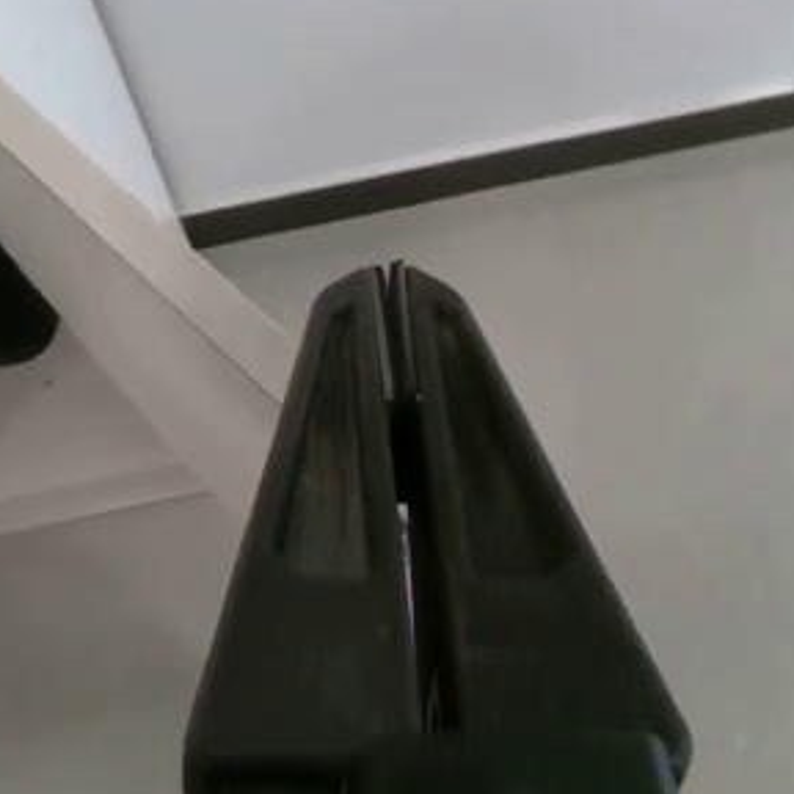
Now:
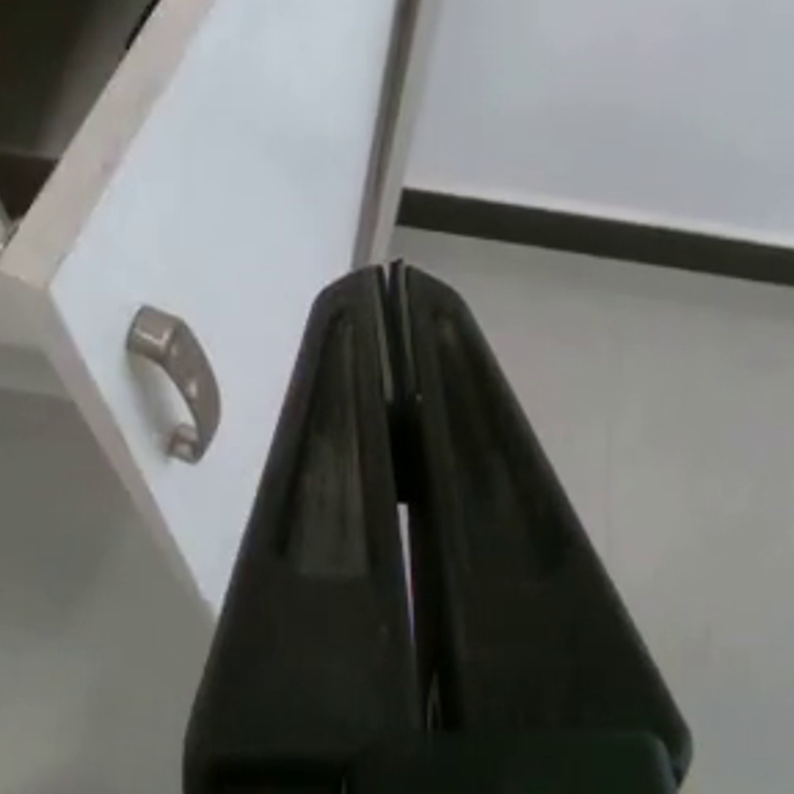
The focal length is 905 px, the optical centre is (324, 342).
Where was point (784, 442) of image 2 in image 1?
[652, 321]
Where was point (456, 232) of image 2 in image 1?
[260, 235]
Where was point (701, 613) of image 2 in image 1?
[626, 516]
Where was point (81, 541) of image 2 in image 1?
[13, 678]
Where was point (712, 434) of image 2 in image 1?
[582, 339]
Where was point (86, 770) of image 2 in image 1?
out of view
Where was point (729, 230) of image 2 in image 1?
[528, 137]
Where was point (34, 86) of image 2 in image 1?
out of view
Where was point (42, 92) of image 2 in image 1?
out of view
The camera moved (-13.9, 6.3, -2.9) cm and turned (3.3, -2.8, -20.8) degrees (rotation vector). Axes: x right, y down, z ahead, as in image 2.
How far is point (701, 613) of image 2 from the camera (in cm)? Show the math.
Match in image 1: (626, 516)
Lens distortion: small
Corrected for the turn = (626, 516) rotated by (-3.3, 2.8, 20.8) degrees = (586, 681)
Disparity in x = 586 − 701 = -115 px
Pixels from centre = 586 − 324 = 262 px
Depth = (focal length × move right − pixels from centre × move ahead) / disparity = (905 × (-13.9) − 262 × (-2.9)) / (-115) = (-12579.5 − (-759.8)) / (-115) = -11819.7 / (-115) = 102.8 cm
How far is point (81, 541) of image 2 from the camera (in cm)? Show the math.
Match in image 1: (13, 678)
Lens distortion: small
Corrected for the turn = (13, 678) rotated by (-3.3, 2.8, 20.8) degrees = (-52, 605)
Disparity in x = -52 − 81 = -133 px
Pixels from centre = -52 − 324 = -376 px
Depth = (focal length × move right − pixels from centre × move ahead) / disparity = (905 × (-13.9) − (-376) × (-2.9)) / (-133) = (-12579.5 − 1090.4) / (-133) = -13669.9 / (-133) = 102.8 cm
